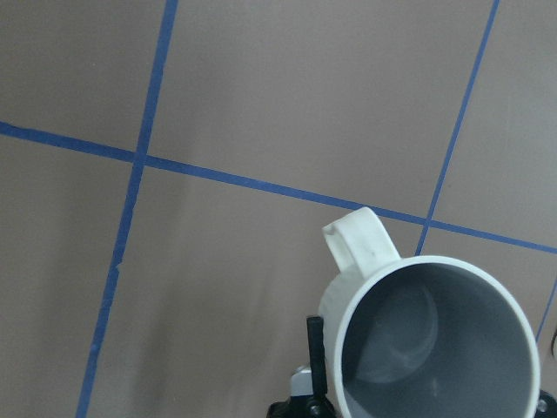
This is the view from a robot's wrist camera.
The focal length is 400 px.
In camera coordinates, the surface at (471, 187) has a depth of 0.59 m.
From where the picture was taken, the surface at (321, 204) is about 0.47 m away.
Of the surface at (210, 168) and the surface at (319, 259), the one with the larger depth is the surface at (319, 259).
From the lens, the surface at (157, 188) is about 0.38 m away.
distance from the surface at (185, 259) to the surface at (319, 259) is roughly 0.16 m
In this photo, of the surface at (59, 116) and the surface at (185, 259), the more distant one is the surface at (185, 259).
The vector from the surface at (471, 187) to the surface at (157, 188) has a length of 0.45 m.
